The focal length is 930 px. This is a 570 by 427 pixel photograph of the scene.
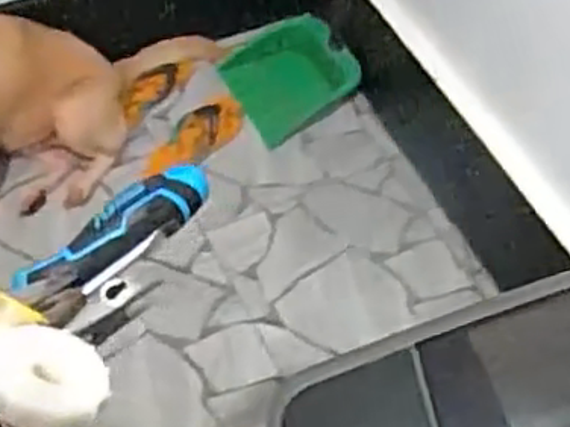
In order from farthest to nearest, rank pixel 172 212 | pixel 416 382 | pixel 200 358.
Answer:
pixel 200 358 > pixel 416 382 > pixel 172 212

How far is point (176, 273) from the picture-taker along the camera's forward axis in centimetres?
168.8

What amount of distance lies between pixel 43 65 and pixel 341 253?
642 millimetres

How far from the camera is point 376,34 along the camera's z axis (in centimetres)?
192.6

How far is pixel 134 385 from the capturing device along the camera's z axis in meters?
1.577

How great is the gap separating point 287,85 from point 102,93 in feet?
1.317

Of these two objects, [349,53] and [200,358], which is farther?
[349,53]

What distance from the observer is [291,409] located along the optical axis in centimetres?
56.0

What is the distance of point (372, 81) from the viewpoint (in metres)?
1.970

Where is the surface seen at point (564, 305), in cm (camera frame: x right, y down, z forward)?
(17.3, 5.6, 57.7)

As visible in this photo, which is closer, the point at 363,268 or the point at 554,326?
the point at 554,326

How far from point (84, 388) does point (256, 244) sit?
1.328 metres

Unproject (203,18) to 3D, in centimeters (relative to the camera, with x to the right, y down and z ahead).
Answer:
(-17.2, -41.3, 195.1)

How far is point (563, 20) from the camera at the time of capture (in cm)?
188.7

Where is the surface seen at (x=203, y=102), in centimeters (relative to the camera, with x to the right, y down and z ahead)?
(-16.4, -22.6, 187.3)

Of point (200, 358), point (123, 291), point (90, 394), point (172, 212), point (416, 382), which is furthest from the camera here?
point (200, 358)

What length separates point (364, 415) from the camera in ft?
1.810

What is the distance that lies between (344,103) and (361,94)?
0.132 ft

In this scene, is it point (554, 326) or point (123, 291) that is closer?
point (123, 291)

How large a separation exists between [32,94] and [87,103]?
99mm

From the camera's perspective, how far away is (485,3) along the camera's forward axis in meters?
1.914

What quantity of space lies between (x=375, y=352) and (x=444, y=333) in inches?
1.72

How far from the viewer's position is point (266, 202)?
1757 millimetres
